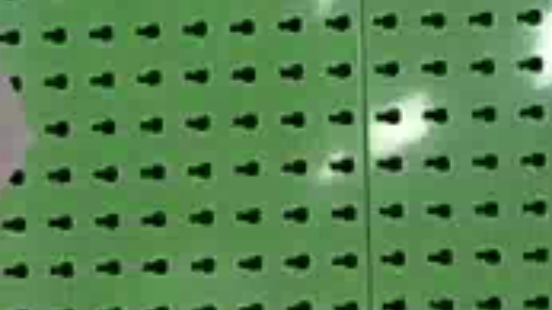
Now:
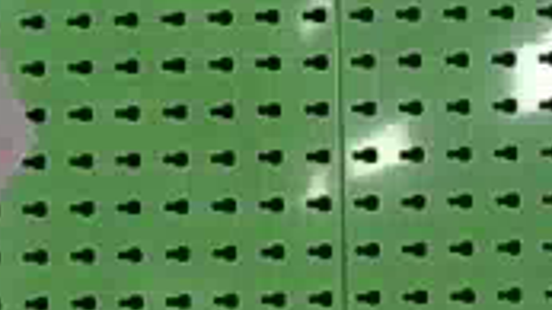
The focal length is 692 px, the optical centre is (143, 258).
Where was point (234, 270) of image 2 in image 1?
[258, 232]
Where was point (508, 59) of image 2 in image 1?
[534, 17]
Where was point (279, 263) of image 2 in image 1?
[303, 225]
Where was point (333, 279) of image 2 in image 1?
[357, 241]
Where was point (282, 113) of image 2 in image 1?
[304, 75]
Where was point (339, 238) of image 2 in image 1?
[363, 199]
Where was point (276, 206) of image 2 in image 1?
[299, 169]
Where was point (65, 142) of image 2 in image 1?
[88, 108]
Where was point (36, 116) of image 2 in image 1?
[59, 83]
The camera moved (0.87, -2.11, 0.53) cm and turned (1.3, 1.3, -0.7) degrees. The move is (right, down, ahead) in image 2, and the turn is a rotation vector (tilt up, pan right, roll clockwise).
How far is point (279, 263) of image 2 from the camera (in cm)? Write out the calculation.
In image 1: (303, 225)
Lens distortion: small
Corrected for the turn = (303, 225) rotated by (-1.3, -1.3, 0.7) degrees = (287, 243)
Shift in y = 243 - 263 = -20 px
Pixels from centre = 243 - 258 = -15 px
Depth = (focal length × move down - pixels from centre × move ahead) / shift = (692 × (-2.11) - (-15) × 0.53) / (-20) = (-1460.12 - (-7.95)) / (-20) = -1452.17 / (-20) = 72.6 cm
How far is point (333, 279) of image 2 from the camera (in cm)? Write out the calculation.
In image 1: (357, 241)
Lens distortion: small
Corrected for the turn = (357, 241) rotated by (-1.3, -1.3, 0.7) degrees = (340, 259)
Shift in y = 259 - 279 = -20 px
Pixels from centre = 259 - 258 = 1 px
Depth = (focal length × move down - pixels from centre × move ahead) / shift = (692 × (-2.11) - 1 × 0.53) / (-20) = (-1460.12 - 0.53) / (-20) = -1460.65 / (-20) = 73.0 cm
